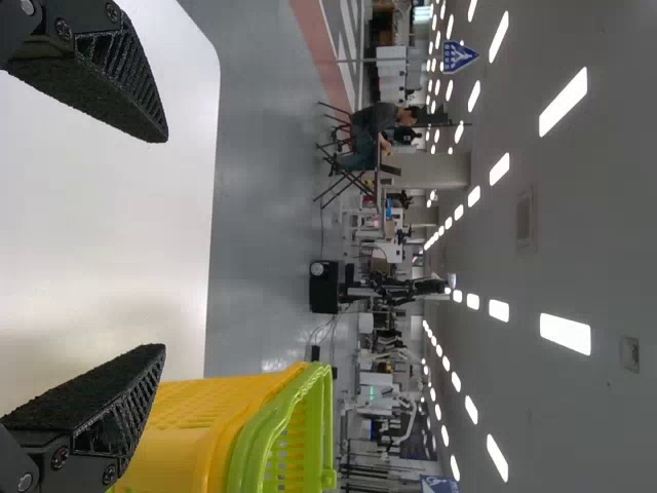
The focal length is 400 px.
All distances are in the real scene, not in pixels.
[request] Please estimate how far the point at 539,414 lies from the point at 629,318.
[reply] Somewhere around 7.2 ft.
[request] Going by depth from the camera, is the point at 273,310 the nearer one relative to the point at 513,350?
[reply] Yes.
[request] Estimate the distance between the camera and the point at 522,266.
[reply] About 17.8 ft from the camera.
